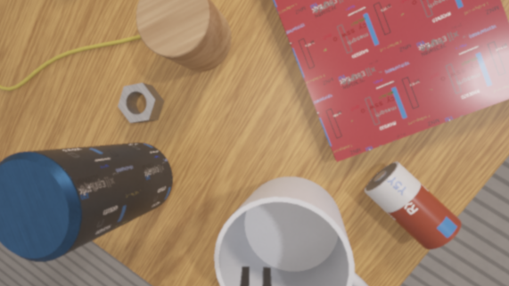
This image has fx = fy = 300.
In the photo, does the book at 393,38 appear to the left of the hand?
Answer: no
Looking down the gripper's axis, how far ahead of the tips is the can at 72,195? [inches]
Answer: 1.6 inches
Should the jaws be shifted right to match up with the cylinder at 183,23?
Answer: no
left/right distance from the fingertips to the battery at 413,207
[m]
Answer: right by 0.110 meters
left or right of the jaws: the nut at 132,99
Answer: left
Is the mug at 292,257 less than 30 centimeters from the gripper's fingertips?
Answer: yes
